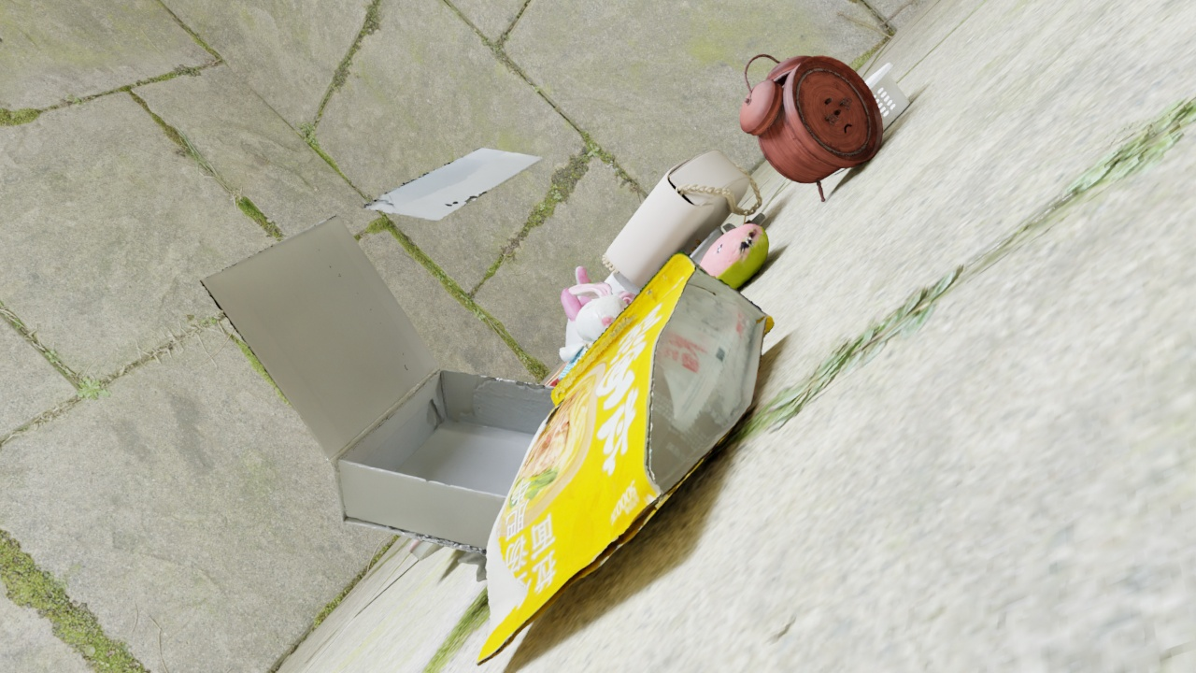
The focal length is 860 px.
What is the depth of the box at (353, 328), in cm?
68.1
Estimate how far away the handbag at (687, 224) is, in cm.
121.1
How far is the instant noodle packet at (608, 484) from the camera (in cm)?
49.2
